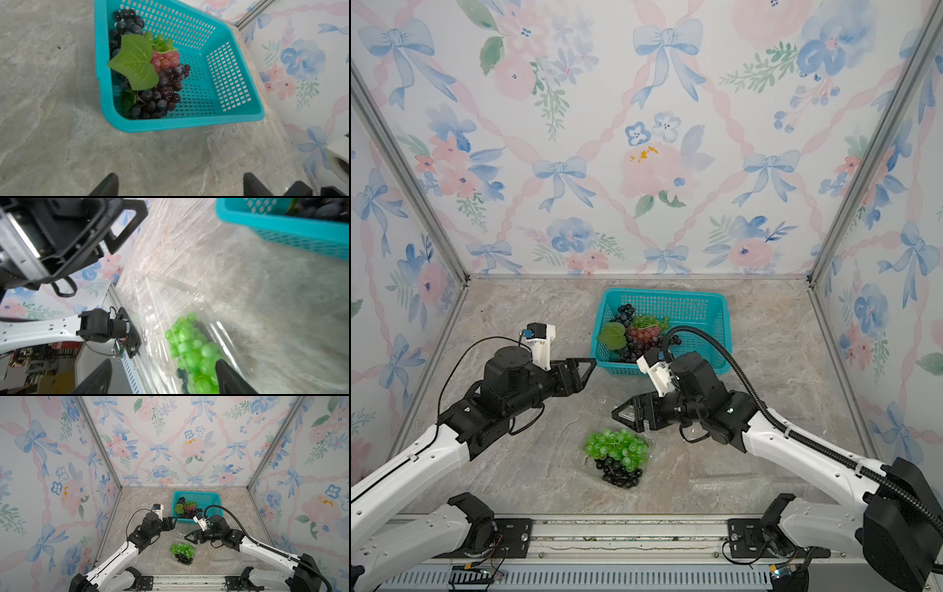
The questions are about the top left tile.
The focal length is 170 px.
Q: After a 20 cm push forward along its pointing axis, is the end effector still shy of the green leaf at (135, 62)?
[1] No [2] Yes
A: 1
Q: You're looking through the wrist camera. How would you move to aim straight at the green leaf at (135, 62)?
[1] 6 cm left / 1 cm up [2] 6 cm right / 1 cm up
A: 1
